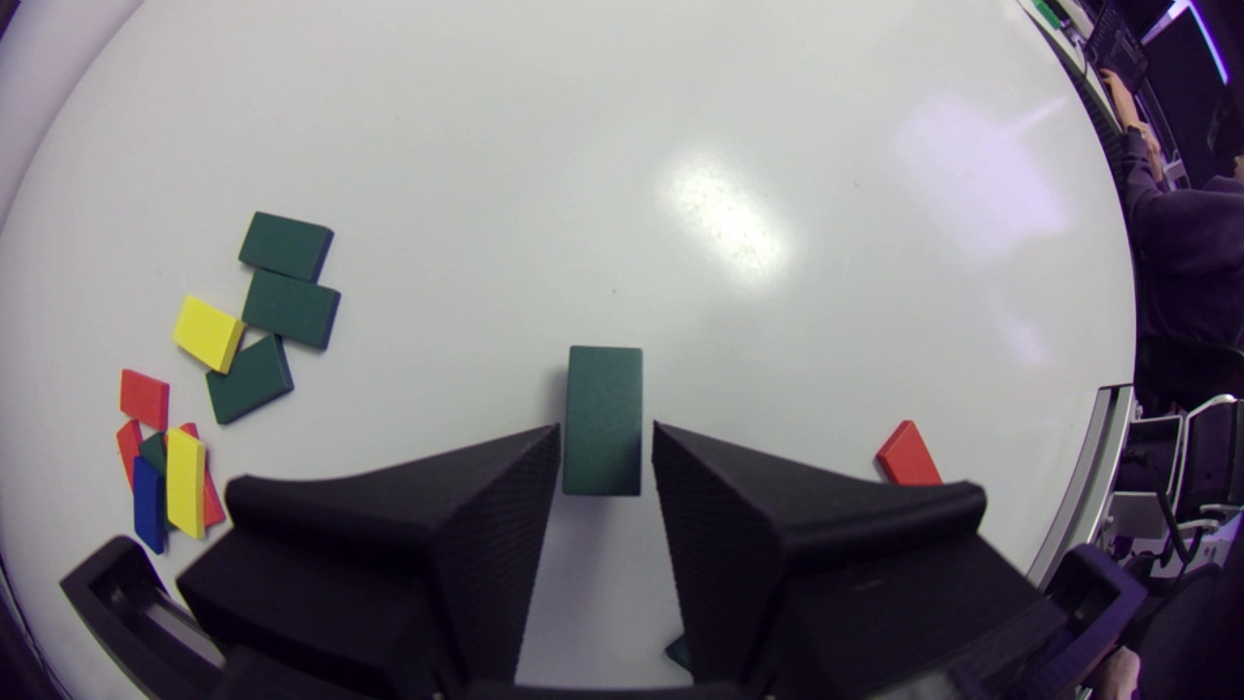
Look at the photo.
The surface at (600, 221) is 0.000 meters above the table.
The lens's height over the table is 0.141 meters.
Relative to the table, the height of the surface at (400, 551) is 0.091 meters.
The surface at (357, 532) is 0.092 meters above the table.
